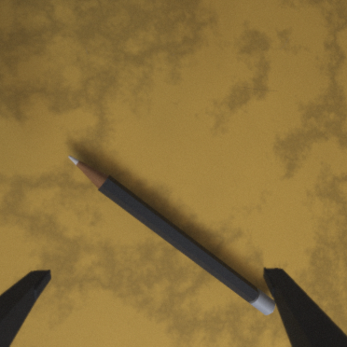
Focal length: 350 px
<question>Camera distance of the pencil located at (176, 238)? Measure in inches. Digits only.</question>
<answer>7.4</answer>
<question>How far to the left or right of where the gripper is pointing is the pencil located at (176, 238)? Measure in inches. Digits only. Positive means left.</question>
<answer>-0.3</answer>
